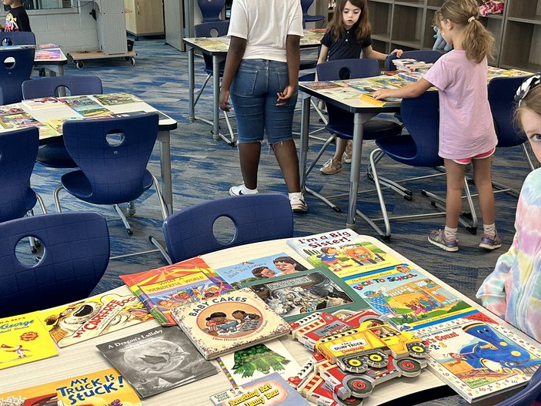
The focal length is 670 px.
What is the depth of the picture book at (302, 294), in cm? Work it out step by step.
Opposite edges: (236, 285), (368, 307)
Physical size ≈ 36.3 cm
Apparent size = √((368 - 236)² + (307 - 285)²) = 134 px
Depth = focal length · physical size / apparent size = 670 · 36.3 / 134 = 181.5 cm
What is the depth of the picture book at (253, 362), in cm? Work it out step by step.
Opposite edges: (224, 373), (292, 356)
Physical size ≈ 16.2 cm
Apparent size = √((292 - 224)² + (373 - 356)²) = 70 px
Depth = focal length · physical size / apparent size = 670 · 16.2 / 70 = 155.1 cm
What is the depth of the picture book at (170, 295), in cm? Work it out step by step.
Opposite edges: (120, 276), (233, 287)
Physical size ≈ 31.4 cm
Apparent size = √((233 - 120)² + (287 - 276)²) = 114 px
Depth = focal length · physical size / apparent size = 670 · 31.4 / 114 = 184.5 cm
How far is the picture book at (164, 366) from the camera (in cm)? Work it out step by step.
Opposite edges: (97, 346), (217, 372)
Physical size ≈ 28.4 cm
Apparent size = √((217 - 97)² + (372 - 346)²) = 123 px
Depth = focal length · physical size / apparent size = 670 · 28.4 / 123 = 154.7 cm
